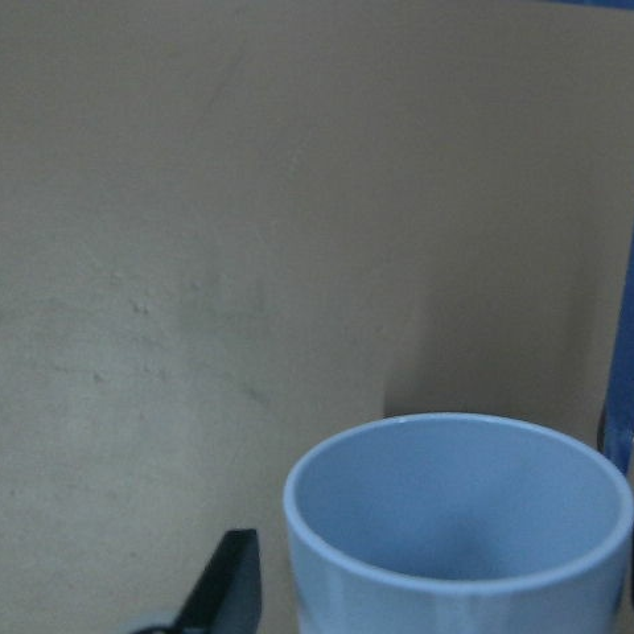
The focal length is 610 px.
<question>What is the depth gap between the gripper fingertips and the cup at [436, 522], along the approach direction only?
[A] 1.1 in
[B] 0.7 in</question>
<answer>B</answer>
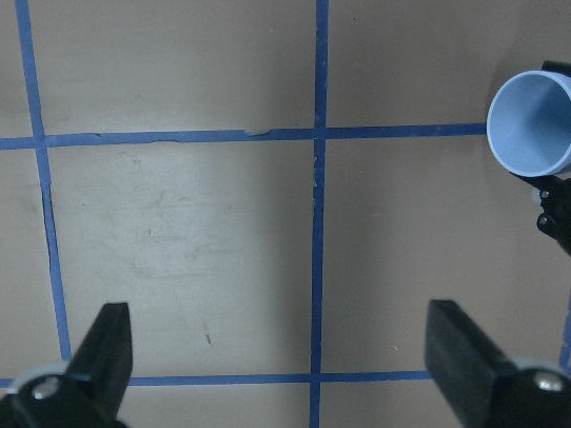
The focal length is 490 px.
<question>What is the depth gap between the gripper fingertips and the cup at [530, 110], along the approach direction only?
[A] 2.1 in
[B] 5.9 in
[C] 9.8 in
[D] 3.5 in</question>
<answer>C</answer>
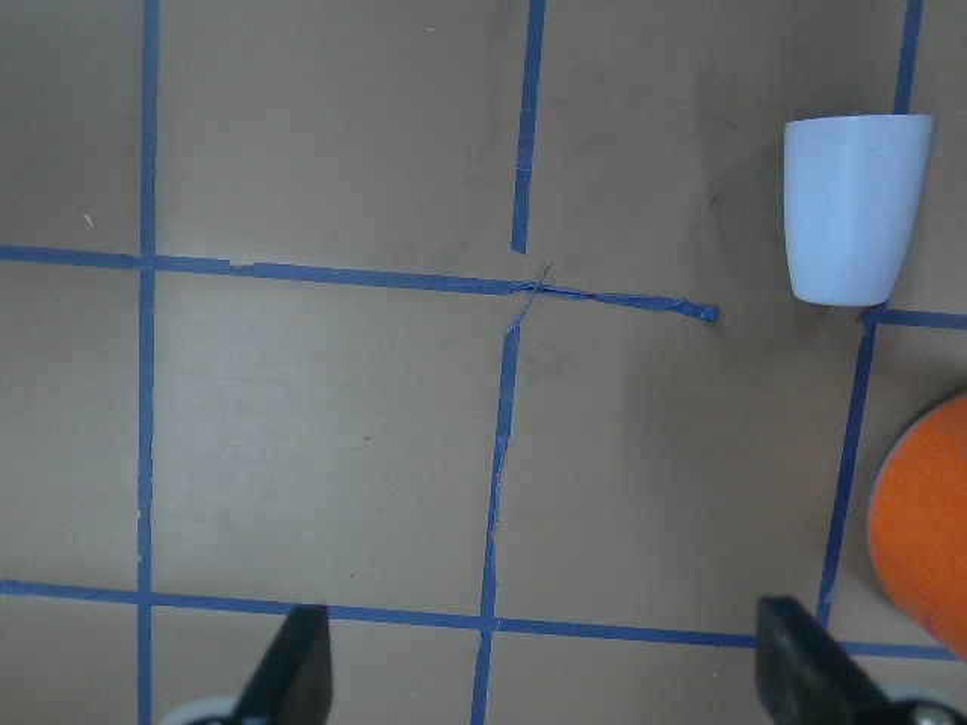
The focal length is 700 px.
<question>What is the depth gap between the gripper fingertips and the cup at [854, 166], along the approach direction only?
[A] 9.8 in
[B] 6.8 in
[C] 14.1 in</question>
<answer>A</answer>
